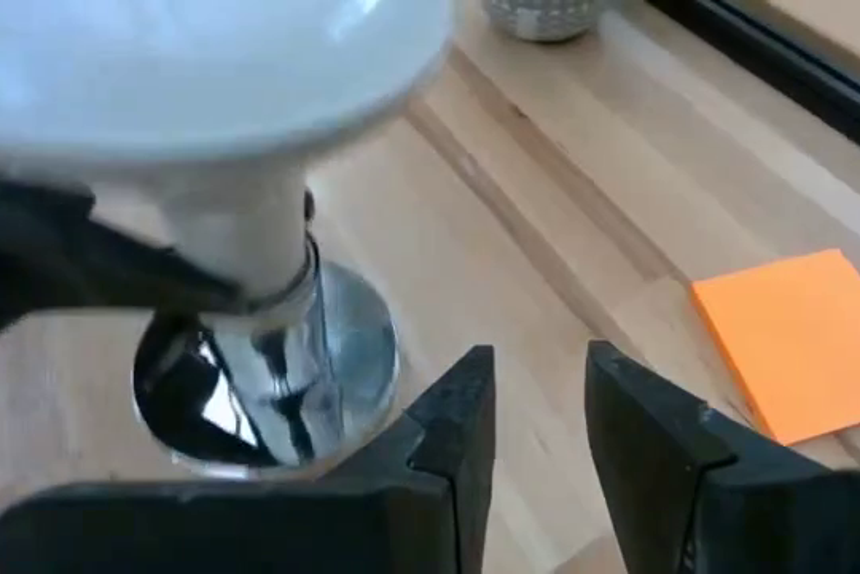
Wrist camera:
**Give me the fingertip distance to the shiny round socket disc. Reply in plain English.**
The Euclidean distance from the gripper fingertips to the shiny round socket disc is 0.145 metres.

